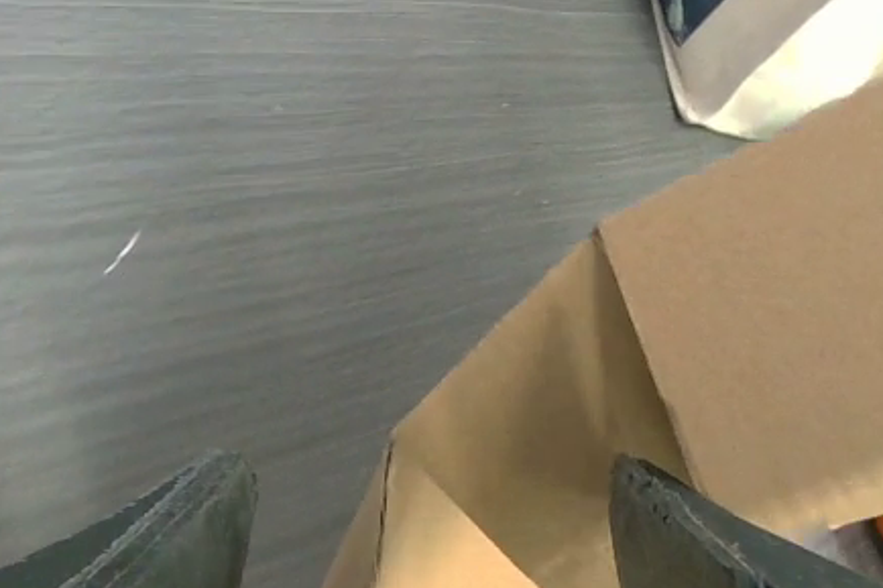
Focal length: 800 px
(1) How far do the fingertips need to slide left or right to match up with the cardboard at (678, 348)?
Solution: 46 mm right.
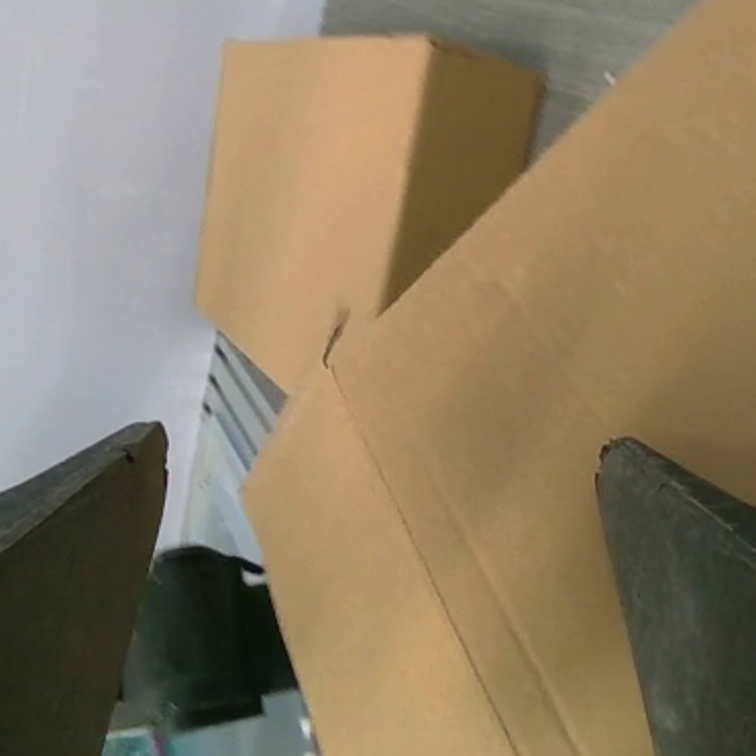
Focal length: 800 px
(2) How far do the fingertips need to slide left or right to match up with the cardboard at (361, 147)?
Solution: 13 mm left.
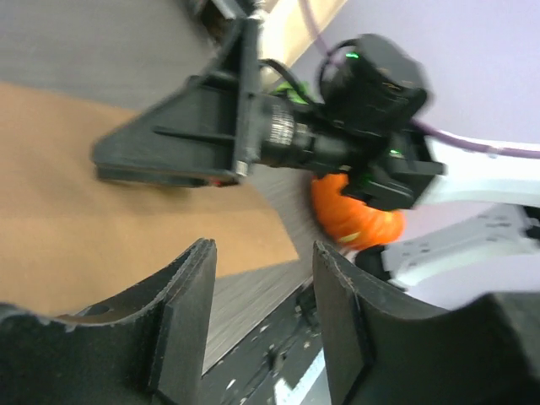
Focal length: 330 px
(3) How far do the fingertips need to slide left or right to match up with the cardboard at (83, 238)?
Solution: 119 mm left.
